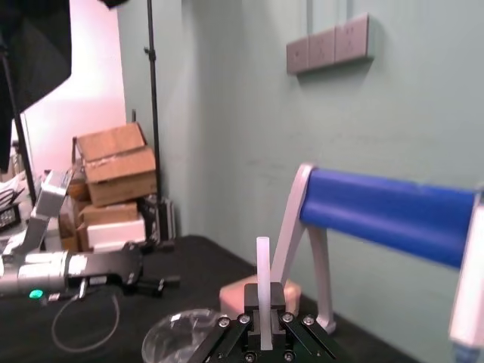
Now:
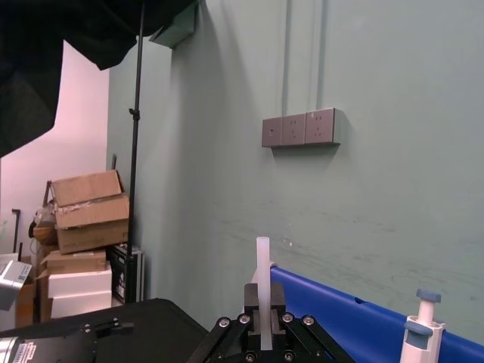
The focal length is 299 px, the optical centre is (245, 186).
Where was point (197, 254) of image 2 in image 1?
[224, 197]
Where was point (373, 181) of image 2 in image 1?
[413, 94]
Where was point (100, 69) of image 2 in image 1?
[109, 7]
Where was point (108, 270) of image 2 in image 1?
[140, 220]
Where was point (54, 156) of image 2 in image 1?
[76, 116]
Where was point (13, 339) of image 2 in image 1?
[65, 251]
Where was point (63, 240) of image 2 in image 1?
[95, 194]
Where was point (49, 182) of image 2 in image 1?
[75, 139]
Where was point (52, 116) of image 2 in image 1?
[68, 63]
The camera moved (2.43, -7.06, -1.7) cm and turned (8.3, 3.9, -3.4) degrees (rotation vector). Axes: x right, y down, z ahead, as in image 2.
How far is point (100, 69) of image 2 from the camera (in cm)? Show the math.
Same point in image 1: (109, 7)
Lens distortion: small
Without the rotation = (109, 7) rotated by (-8.3, -3.9, 3.4) degrees = (104, 49)
Parallax in y = 49 - 69 = -20 px
Pixels from centre = 49 - 186 = -137 px
Depth = (focal length * move down - pixels from centre * move ahead) / parallax = (299 * (-7.06) - (-137) * (-1.7)) / (-20) = (-2110.94 - 232.9) / (-20) = -2343.84 / (-20) = 117.2 cm
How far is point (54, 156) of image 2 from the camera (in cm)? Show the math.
Same point in image 1: (76, 116)
Lens distortion: small
Without the rotation = (76, 116) rotated by (-8.3, -3.9, 3.4) degrees = (56, 148)
Parallax in y = 148 - 156 = -8 px, too small to triangulate
Depth: about 234.1 cm
